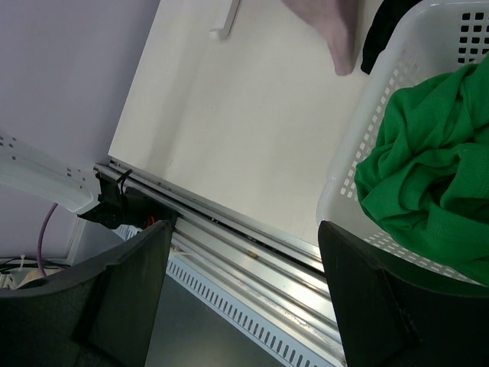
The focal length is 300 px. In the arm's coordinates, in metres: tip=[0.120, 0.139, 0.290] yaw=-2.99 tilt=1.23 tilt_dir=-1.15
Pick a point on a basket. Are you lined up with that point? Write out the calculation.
Basket: at (359, 160)
Where the gripper would land, going straight down: (384, 251)
Gap right in the picture ≈ 0.007 m (as if seen from straight overhead; perspective puts the point's pixel left of the landing spot)
Gap up in the picture ≈ 0.089 m
Picture right, in the arm's axes = (cos(yaw), sin(yaw)) = (cos(-2.99), sin(-2.99)) = (-0.989, -0.151)
Picture up, in the arm's axes = (-sin(yaw), cos(yaw)) = (0.151, -0.989)
Move = gap right × picture right + gap up × picture up = 0.007 × (-0.989, -0.151) + 0.089 × (0.151, -0.989) = (0.007, -0.089) m
Goal = tip + move = (0.120, 0.139) + (0.007, -0.089) = (0.127, 0.050) m
Distance to move = √(0.007² + (-0.089)²) = 0.089 m
Lined up (within 0.02 m)? 0.089 ≥ 0.02, so no
